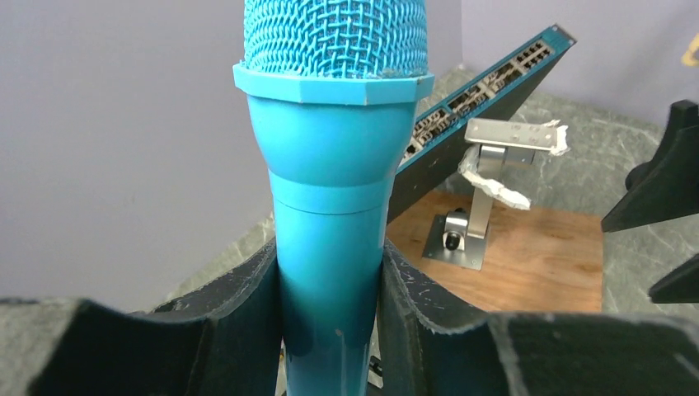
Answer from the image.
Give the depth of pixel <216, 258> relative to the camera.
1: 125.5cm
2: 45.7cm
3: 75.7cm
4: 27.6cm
3
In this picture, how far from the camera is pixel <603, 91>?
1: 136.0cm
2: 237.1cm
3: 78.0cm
3
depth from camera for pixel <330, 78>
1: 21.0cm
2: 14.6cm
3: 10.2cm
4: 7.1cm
4
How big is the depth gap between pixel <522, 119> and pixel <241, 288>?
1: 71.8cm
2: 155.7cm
1
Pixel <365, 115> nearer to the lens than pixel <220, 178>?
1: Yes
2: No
1
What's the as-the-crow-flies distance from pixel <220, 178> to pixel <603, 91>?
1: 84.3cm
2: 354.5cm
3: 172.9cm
1
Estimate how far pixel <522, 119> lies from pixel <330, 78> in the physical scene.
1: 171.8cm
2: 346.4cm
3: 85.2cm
3
